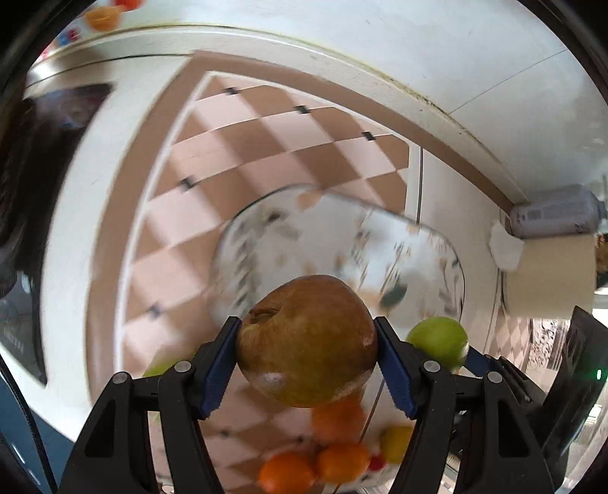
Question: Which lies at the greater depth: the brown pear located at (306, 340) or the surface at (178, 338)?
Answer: The surface at (178, 338).

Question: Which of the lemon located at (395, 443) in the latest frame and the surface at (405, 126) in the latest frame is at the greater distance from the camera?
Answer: The surface at (405, 126) in the latest frame.

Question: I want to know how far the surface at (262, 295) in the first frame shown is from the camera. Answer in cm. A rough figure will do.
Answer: 20 centimetres.

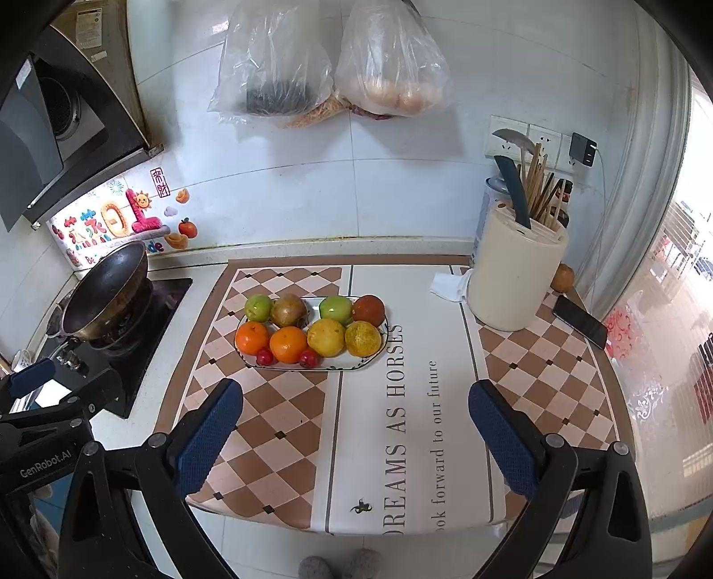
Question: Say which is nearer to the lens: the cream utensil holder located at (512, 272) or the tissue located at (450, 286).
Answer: The cream utensil holder.

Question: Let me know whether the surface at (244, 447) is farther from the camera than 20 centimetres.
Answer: Yes.

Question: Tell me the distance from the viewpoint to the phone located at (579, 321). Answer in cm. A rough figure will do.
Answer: 46 centimetres.

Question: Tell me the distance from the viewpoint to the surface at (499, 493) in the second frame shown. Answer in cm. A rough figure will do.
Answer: 28 centimetres.

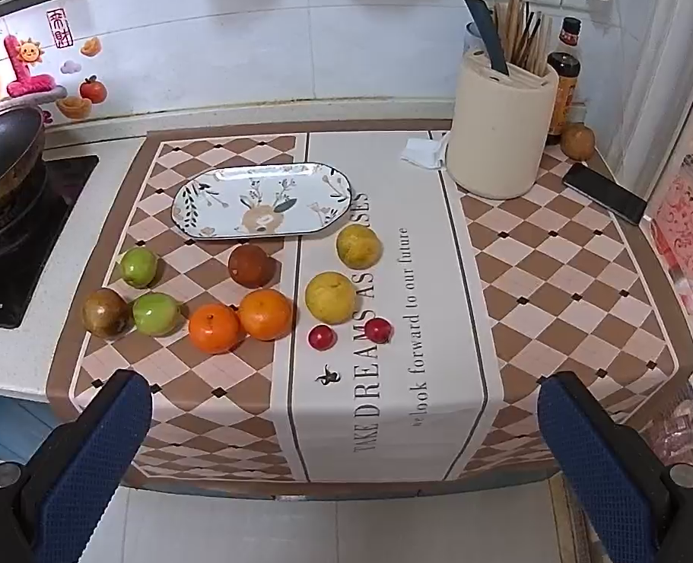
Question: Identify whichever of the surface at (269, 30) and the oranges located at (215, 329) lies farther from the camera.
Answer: The surface at (269, 30).

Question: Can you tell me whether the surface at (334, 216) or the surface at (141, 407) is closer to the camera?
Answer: The surface at (141, 407).

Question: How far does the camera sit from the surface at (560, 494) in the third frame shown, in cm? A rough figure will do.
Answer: 114 centimetres.

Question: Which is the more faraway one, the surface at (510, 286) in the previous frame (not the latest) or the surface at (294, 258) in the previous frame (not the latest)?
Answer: The surface at (294, 258) in the previous frame (not the latest).

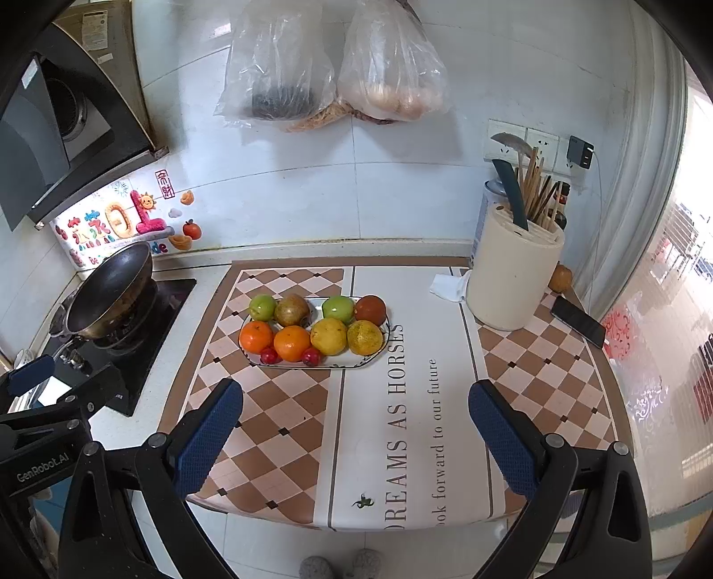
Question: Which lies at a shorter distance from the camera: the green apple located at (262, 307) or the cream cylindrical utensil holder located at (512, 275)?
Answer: The cream cylindrical utensil holder.

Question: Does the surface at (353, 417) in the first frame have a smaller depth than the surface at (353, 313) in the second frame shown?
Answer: Yes.

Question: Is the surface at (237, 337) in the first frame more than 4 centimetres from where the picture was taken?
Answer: Yes.

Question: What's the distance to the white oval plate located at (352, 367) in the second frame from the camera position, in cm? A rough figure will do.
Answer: 44 centimetres.

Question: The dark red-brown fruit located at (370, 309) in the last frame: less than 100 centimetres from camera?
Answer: Yes.

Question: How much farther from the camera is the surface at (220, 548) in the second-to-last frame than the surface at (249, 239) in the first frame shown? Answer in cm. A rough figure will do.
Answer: 90 centimetres.

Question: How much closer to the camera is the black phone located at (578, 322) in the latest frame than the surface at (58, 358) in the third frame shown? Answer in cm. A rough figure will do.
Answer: 9 centimetres.

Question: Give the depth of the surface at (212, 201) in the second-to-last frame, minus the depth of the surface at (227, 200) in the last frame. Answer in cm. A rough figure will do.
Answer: 15 centimetres.

